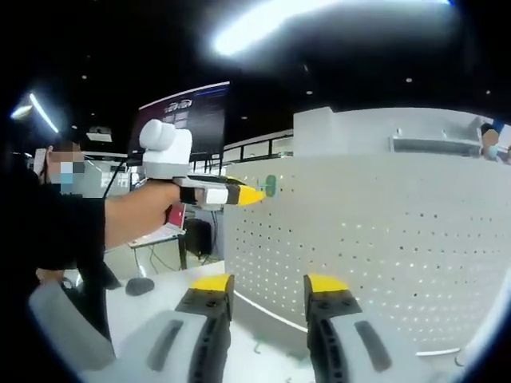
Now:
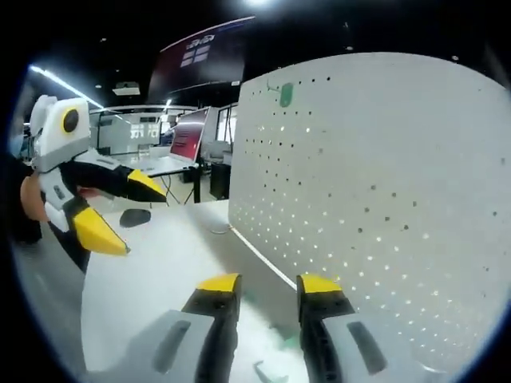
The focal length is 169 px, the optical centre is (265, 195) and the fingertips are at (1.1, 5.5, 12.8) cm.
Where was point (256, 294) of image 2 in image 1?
[266, 335]
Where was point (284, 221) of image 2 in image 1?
[279, 273]
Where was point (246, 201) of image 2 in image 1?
[242, 259]
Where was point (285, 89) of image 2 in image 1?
[269, 181]
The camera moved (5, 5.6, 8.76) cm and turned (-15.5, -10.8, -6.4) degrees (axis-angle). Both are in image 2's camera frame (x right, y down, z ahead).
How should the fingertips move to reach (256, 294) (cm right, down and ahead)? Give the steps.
Match in image 1: (266, 335)
Lens distortion: too large to triangulate
Depth ~ 24.3 cm
Right of the camera ~ -1.4 cm
Down from the camera ~ 16.2 cm
From the fingertips = (right, down, depth) - fingertips = (-1.4, 16.2, 24.3) - (1.1, 5.5, 12.8) = (-2.5, 10.7, 11.5) cm
Would closing now pinch that exact spot? no
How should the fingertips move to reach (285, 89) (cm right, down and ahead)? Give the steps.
Match in image 1: (269, 181)
Lens distortion: too large to triangulate
Depth ~ 23.4 cm
Right of the camera ~ 3.3 cm
Down from the camera ~ -17.2 cm
From the fingertips = (right, down, depth) - fingertips = (3.3, -17.2, 23.4) - (1.1, 5.5, 12.8) = (2.2, -22.7, 10.6) cm
Would closing now pinch that exact spot? no
